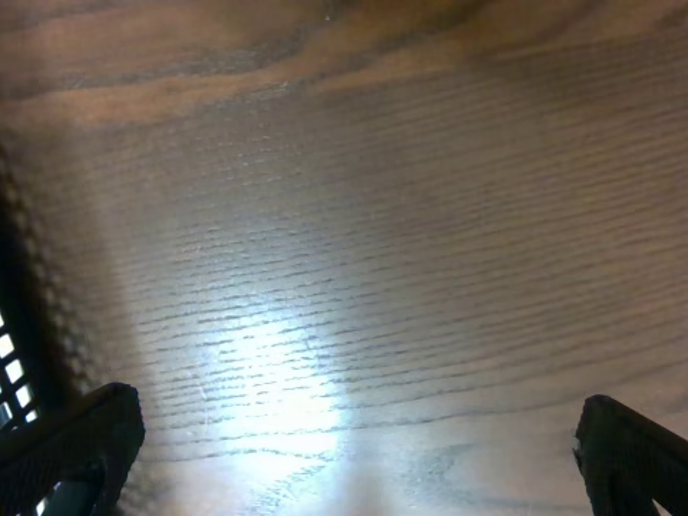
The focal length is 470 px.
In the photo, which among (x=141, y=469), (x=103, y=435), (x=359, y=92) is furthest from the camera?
(x=141, y=469)

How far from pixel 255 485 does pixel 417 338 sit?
119 millimetres

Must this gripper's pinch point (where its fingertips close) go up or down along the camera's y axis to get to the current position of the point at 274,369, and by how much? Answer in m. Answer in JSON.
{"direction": "down", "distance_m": 0.020}

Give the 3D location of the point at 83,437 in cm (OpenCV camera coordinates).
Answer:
(-4.5, 3.1, 8.0)

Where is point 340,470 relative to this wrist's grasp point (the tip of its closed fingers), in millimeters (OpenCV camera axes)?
(-4, 77, 148)

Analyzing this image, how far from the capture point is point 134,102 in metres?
0.198

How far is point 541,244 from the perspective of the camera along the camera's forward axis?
0.207 m

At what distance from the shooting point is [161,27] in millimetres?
189

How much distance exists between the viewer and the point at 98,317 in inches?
8.87

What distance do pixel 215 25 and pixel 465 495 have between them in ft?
0.837

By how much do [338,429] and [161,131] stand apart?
0.164 meters

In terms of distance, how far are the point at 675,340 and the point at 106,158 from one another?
0.902ft

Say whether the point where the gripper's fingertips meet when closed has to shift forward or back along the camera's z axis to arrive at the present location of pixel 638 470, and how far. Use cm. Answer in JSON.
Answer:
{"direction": "back", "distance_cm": 2.0}

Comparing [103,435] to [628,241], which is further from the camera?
[628,241]

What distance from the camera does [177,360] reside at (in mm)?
230

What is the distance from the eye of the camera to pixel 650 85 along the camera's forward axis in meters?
0.187

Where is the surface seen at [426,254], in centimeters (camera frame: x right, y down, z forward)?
(3.7, -0.2, 21.0)

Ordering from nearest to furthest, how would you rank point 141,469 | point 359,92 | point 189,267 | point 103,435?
point 103,435 < point 359,92 < point 189,267 < point 141,469

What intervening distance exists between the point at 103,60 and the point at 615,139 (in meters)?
0.217

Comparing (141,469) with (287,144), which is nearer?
(287,144)

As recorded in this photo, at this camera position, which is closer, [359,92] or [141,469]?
[359,92]

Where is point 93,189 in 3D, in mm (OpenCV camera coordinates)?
(-111, -30, 209)

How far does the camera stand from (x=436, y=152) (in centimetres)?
19.8

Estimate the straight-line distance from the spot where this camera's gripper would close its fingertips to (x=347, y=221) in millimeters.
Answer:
124

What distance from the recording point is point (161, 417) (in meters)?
0.239

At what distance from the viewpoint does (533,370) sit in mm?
223

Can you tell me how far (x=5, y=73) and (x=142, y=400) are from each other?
0.524 ft
